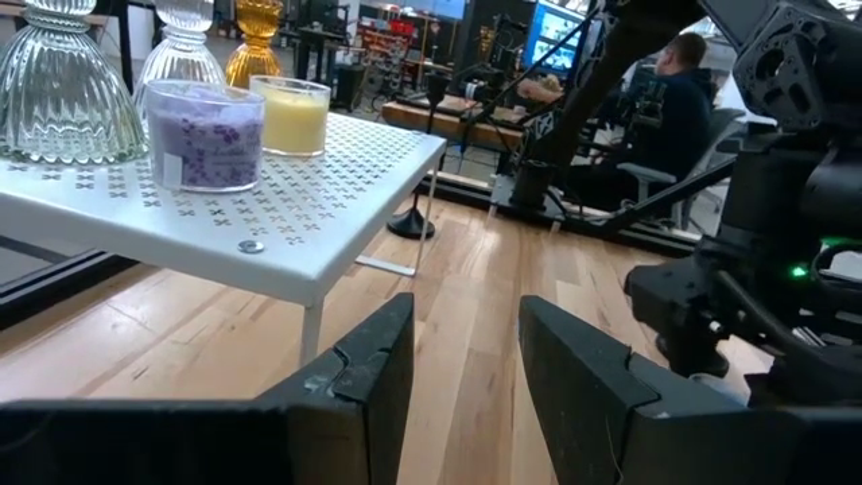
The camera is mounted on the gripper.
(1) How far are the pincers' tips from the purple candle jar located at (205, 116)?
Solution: 172 mm
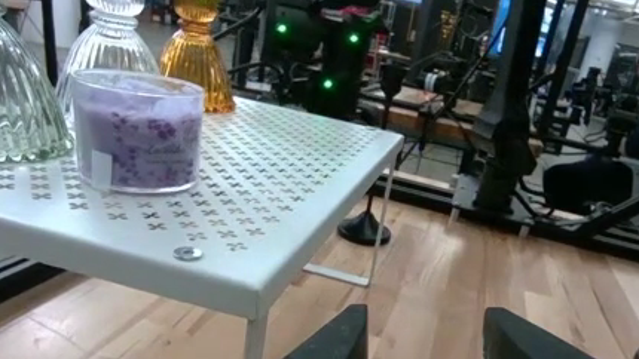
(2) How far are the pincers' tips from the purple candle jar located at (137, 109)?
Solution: 172 mm
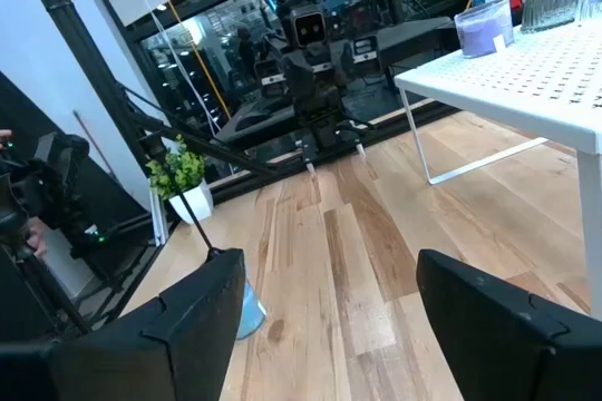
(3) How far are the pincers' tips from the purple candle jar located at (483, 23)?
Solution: 356 mm
